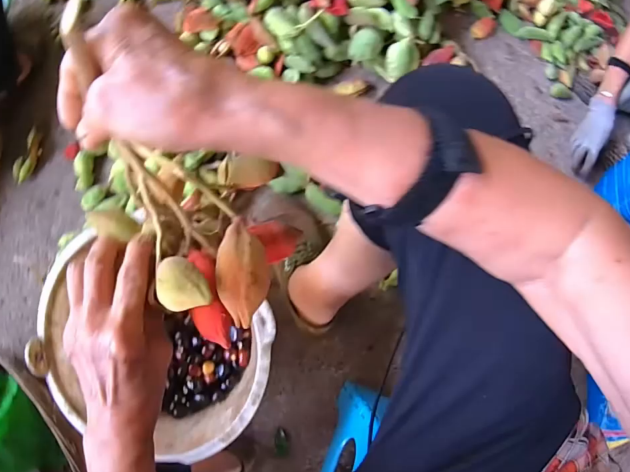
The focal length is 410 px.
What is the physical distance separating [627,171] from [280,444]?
84.3 centimetres

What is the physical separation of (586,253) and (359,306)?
550 millimetres

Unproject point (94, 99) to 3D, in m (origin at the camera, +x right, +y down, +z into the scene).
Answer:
(-0.105, -0.065, 0.167)

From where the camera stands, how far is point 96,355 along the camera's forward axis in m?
0.225

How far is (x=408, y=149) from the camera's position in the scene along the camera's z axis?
0.636 ft

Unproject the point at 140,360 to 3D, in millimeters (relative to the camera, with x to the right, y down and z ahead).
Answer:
(-113, 80, 239)

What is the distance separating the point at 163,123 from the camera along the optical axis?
0.172 m

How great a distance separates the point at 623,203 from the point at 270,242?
2.304 ft

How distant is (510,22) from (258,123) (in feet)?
3.188

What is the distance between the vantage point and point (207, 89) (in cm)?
16.9

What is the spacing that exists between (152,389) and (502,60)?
0.962m

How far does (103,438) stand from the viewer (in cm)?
23.2

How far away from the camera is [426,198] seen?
20.9 cm

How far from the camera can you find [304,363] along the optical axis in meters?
0.711

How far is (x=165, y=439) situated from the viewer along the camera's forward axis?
19.21 inches

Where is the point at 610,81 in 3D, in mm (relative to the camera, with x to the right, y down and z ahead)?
(672, -358, 707)

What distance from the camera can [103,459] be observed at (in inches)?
8.92

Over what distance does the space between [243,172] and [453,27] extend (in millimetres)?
812
